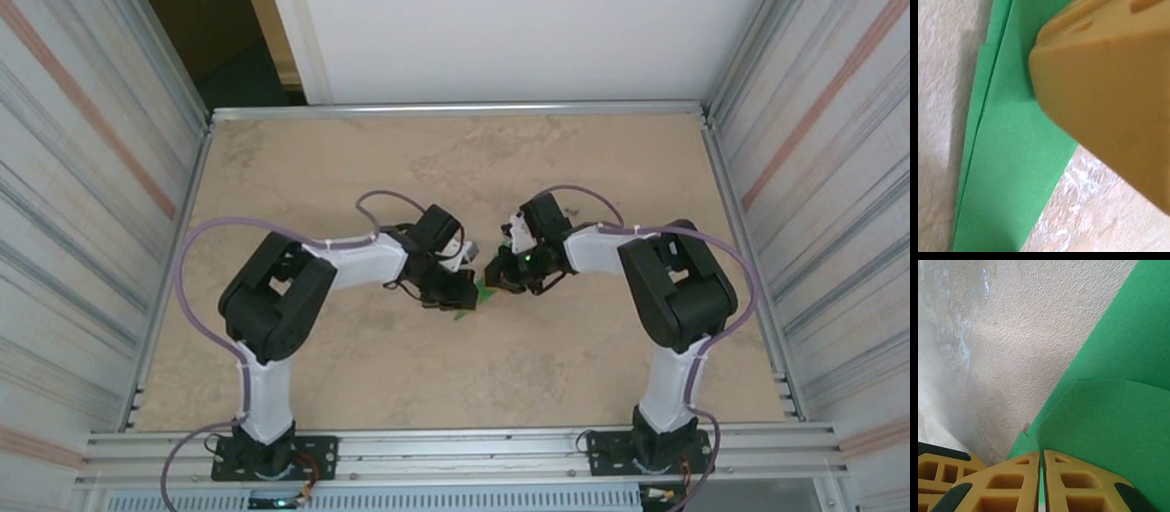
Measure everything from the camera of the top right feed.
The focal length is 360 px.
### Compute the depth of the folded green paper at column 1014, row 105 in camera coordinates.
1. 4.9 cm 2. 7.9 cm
2.

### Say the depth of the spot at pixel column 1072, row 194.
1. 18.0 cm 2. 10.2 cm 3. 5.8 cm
2.

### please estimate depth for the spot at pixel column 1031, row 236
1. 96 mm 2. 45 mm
1.

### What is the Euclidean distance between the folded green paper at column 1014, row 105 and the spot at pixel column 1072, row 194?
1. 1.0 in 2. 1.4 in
2.

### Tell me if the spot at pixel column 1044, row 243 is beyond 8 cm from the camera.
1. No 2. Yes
2.

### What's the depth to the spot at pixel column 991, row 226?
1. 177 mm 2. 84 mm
2.

